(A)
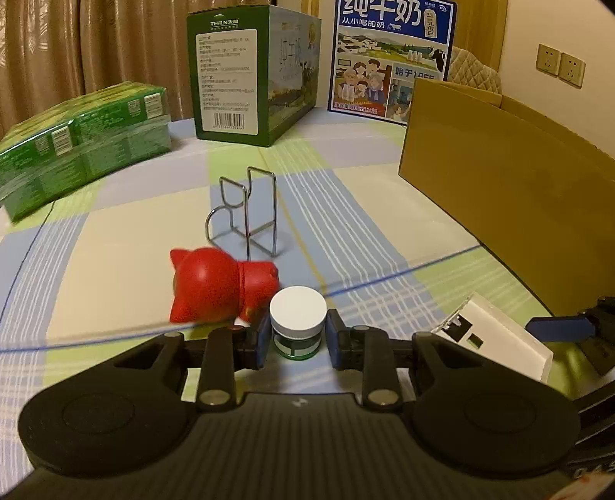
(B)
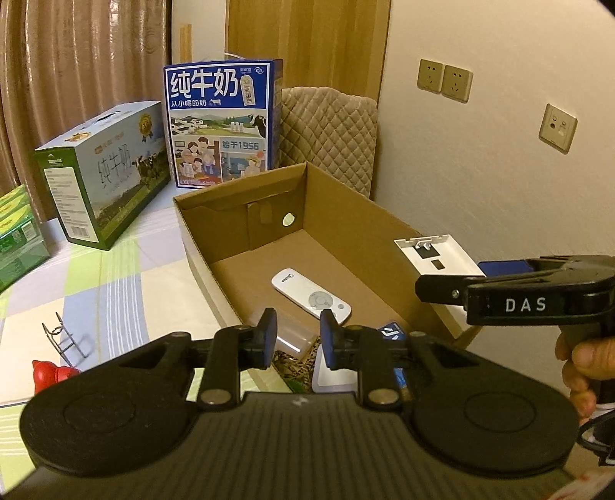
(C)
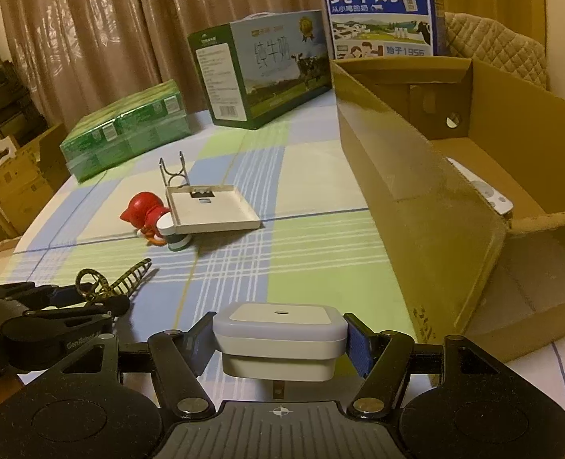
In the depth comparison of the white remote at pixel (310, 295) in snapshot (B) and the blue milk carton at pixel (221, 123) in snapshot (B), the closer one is the white remote.
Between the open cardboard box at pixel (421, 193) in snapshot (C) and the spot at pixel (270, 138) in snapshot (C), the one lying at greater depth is the spot at pixel (270, 138) in snapshot (C).
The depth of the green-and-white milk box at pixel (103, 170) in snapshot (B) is 15 inches.
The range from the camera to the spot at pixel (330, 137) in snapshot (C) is 17 inches.
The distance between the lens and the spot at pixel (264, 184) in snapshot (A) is 12 inches.
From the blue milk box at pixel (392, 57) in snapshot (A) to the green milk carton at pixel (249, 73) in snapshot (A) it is 11 inches.
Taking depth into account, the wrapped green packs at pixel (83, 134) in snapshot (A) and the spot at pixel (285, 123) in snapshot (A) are 12 inches apart.
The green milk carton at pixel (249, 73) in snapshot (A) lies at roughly 12 inches from the camera.
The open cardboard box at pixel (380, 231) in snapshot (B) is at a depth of 14 inches.
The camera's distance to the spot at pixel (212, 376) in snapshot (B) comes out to 3 inches.
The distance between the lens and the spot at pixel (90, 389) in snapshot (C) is 2 inches.
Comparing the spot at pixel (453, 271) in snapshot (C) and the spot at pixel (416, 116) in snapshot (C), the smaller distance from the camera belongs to the spot at pixel (453, 271) in snapshot (C).
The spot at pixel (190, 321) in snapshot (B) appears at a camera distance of 14 inches.
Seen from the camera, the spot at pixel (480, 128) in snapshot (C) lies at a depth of 14 inches.
